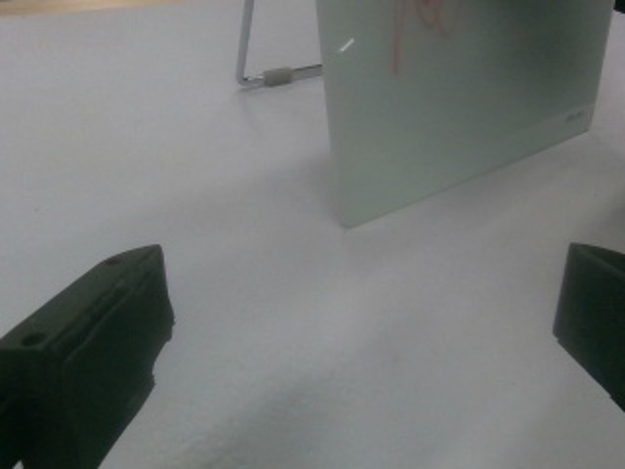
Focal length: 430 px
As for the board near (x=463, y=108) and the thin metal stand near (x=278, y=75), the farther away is the thin metal stand.
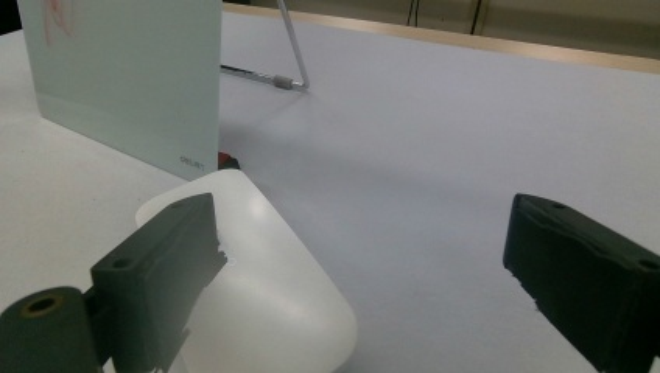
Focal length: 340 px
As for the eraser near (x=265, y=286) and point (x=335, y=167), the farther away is point (x=335, y=167).
